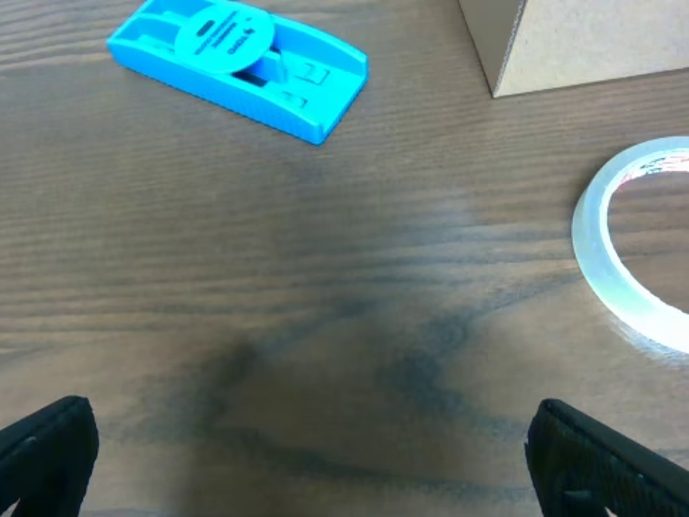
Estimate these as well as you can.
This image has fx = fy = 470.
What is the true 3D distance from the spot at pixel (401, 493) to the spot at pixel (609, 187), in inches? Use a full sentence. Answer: The distance of the spot at pixel (401, 493) from the spot at pixel (609, 187) is about 5.9 in.
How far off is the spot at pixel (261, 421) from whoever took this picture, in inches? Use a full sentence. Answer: The spot at pixel (261, 421) is at a depth of 7.1 in.
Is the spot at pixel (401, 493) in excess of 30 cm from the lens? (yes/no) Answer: no
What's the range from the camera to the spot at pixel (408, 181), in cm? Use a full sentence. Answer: Looking through the camera, the spot at pixel (408, 181) is about 22.2 cm away.
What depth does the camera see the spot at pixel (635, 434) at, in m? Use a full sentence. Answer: The distance between the lens and the spot at pixel (635, 434) is 0.173 m.
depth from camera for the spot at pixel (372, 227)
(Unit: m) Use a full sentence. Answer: The distance from the camera to the spot at pixel (372, 227) is 0.213 m.
